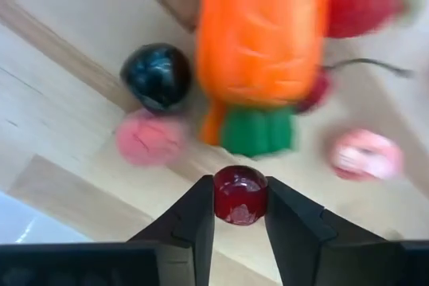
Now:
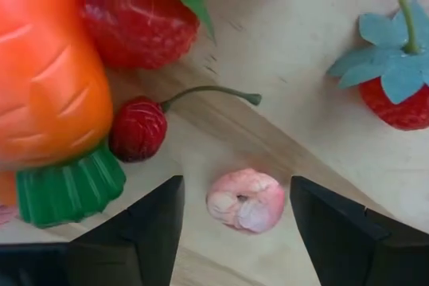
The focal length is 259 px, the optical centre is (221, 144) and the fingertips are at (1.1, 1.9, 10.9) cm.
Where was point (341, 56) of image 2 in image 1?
out of view
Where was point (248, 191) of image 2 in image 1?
[372, 147]
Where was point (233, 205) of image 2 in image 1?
[361, 156]
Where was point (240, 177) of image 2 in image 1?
[364, 135]
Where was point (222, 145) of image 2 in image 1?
[343, 110]
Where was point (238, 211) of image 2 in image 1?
[365, 161]
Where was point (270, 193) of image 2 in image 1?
[391, 150]
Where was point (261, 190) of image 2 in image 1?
[384, 147]
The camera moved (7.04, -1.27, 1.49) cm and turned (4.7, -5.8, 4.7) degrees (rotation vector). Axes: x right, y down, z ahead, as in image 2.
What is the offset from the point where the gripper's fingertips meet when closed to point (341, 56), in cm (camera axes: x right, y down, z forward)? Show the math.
Match in image 1: out of view, so can't triangulate
Depth ≈ 9.3 cm
Right of the camera = (x - centre x) * depth / focal length = (341 - 221) * 9.3 / 259 = 4.3 cm
Down from the camera = (y - centre y) * depth / focal length = (56 - 144) * 9.3 / 259 = -3.2 cm
From the fingertips = (right, down, depth) - fingertips = (4.3, -3.2, 9.3) - (1.1, 1.9, 10.9) = (3.2, -5.1, -1.6) cm
If I closed now, would that point be between the fingertips? no
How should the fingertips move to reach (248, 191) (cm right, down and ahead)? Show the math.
Match in image 1: (372, 147)
Lens distortion: small
Corrected for the turn = (372, 147) rotated by (-4.7, 5.8, -4.7) degrees = (411, 155)
Disparity in x = 411 - 248 = 163 px
Pixels from centre = 411 - 221 = 190 px
Depth = (focal length * move right - pixels from centre * move ahead) / disparity = (259 * 7.04 - 190 * 1.49) / 163 = (1823.36 - 283.1) / 163 = 1540.26 / 163 = 9.4 cm
Right of the camera = (x - centre x) * depth / focal length = (248 - 221) * 9.4 / 259 = 1.0 cm
Down from the camera = (y - centre y) * depth / focal length = (191 - 144) * 9.4 / 259 = 1.7 cm
From the fingertips = (right, down, depth) - fingertips = (1.0, 1.7, 9.4) - (1.1, 1.9, 10.9) = (-0.1, -0.2, -1.5) cm
If I closed now, would that point be between the fingertips? yes
